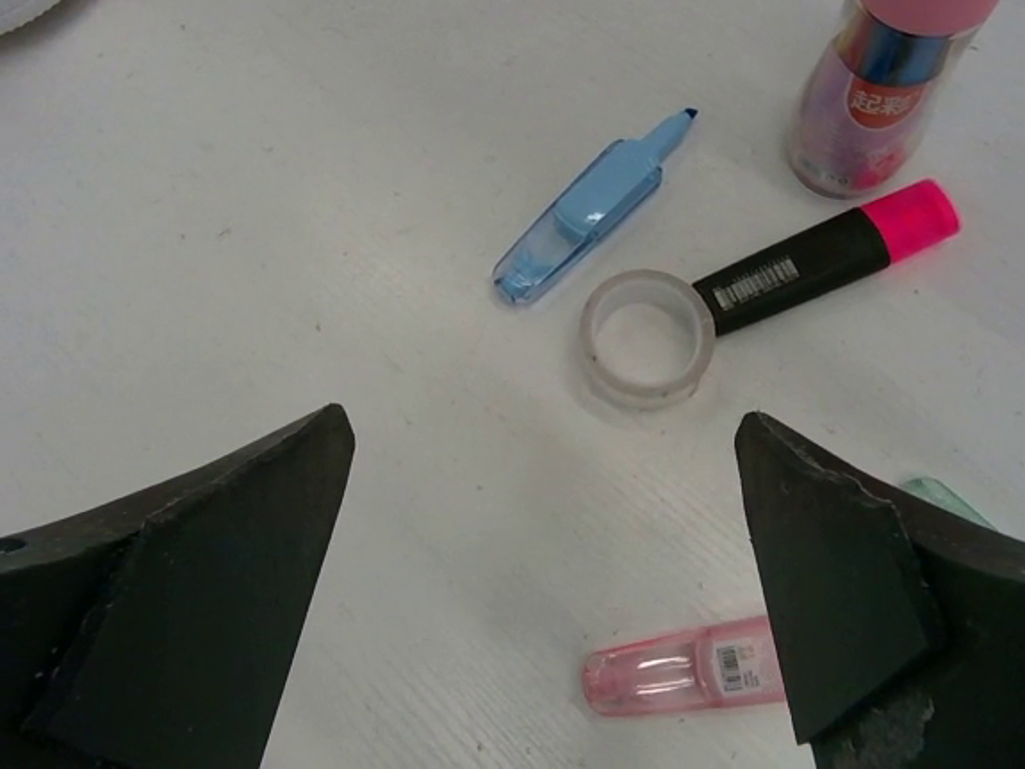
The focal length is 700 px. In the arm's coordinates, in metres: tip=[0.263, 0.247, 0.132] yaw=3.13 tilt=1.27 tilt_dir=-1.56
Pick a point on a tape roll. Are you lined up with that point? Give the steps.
Tape roll: at (646, 391)
Where the gripper would land if lowered vertically: (578, 514)
Offset right in the image ≈ 0.026 m
Offset up in the image ≈ 0.041 m
Image right, in the arm's axes = (cos(yaw), sin(yaw)) = (cos(3.13), sin(3.13)) = (-1.000, 0.012)
Image up, in the arm's axes = (-sin(yaw), cos(yaw)) = (-0.012, -1.000)
Move = offset right × image right + offset up × image up = 0.026 × (-1.000, 0.012) + 0.041 × (-0.012, -1.000) = (-0.026, -0.041) m
New position = tip + move = (0.263, 0.247) + (-0.026, -0.041) = (0.237, 0.206) m
Length of the move = √((-0.026)² + (-0.041)²) = 0.049 m
Lined up (within 0.02 m)? 0.049 ≥ 0.02, so no
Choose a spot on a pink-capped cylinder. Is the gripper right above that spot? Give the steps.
Pink-capped cylinder: at (892, 56)
Where the gripper would land if lowered vertically: (578, 514)
Offset right in the image ≈ 0.103 m
Offset up in the image ≈ 0.126 m
Image right, in the arm's axes = (cos(yaw), sin(yaw)) = (cos(3.13), sin(3.13)) = (-1.000, 0.012)
Image up, in the arm's axes = (-sin(yaw), cos(yaw)) = (-0.012, -1.000)
Move = offset right × image right + offset up × image up = 0.103 × (-1.000, 0.012) + 0.126 × (-0.012, -1.000) = (-0.105, -0.125) m
New position = tip + move = (0.263, 0.247) + (-0.105, -0.125) = (0.158, 0.122) m
Length of the move = √((-0.105)² + (-0.125)²) = 0.163 m
Lined up (within 0.02 m)? 0.163 ≥ 0.02, so no
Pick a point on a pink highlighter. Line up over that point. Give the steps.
Pink highlighter: at (687, 671)
Where the gripper would land if lowered vertically: (578, 514)
Offset right in the image ≈ 0.037 m
Offset up in the image ≈ -0.053 m
Image right, in the arm's axes = (cos(yaw), sin(yaw)) = (cos(3.13), sin(3.13)) = (-1.000, 0.012)
Image up, in the arm's axes = (-sin(yaw), cos(yaw)) = (-0.012, -1.000)
Move = offset right × image right + offset up × image up = 0.037 × (-1.000, 0.012) + (-0.053) × (-0.012, -1.000) = (-0.036, 0.053) m
New position = tip + move = (0.263, 0.247) + (-0.036, 0.053) = (0.227, 0.300) m
Length of the move = √((-0.036)² + 0.053²) = 0.064 m
Lined up before moving (within 0.02 m)? 0.064 ≥ 0.02, so no
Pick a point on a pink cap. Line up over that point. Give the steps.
Pink cap: at (913, 220)
Where the gripper would land if lowered vertically: (578, 514)
Offset right in the image ≈ 0.130 m
Offset up in the image ≈ 0.108 m
Image right, in the arm's axes = (cos(yaw), sin(yaw)) = (cos(3.13), sin(3.13)) = (-1.000, 0.012)
Image up, in the arm's axes = (-sin(yaw), cos(yaw)) = (-0.012, -1.000)
Move = offset right × image right + offset up × image up = 0.130 × (-1.000, 0.012) + 0.108 × (-0.012, -1.000) = (-0.131, -0.106) m
New position = tip + move = (0.263, 0.247) + (-0.131, -0.106) = (0.132, 0.141) m
Length of the move = √((-0.131)² + (-0.106)²) = 0.169 m
Lined up before moving (within 0.02 m)? 0.169 ≥ 0.02, so no
